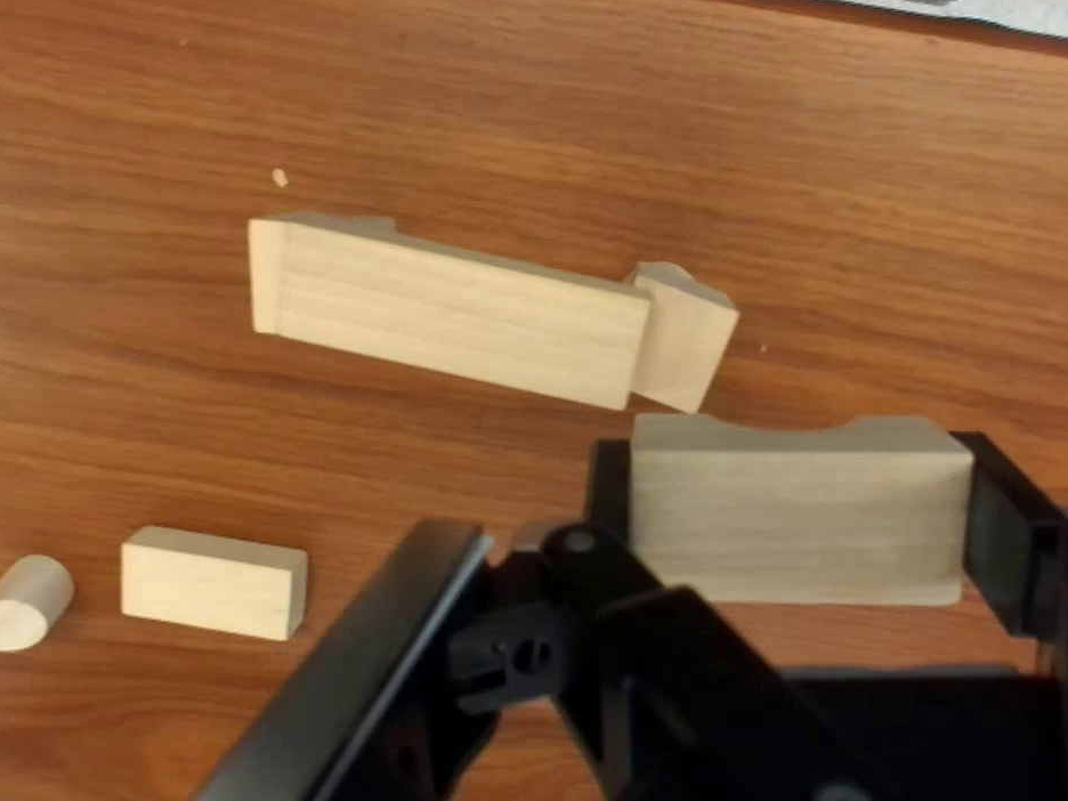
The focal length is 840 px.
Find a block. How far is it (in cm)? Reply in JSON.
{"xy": [210, 582], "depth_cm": 32.3}
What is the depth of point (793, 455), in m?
0.155
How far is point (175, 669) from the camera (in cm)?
36.1
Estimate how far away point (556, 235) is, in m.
0.298
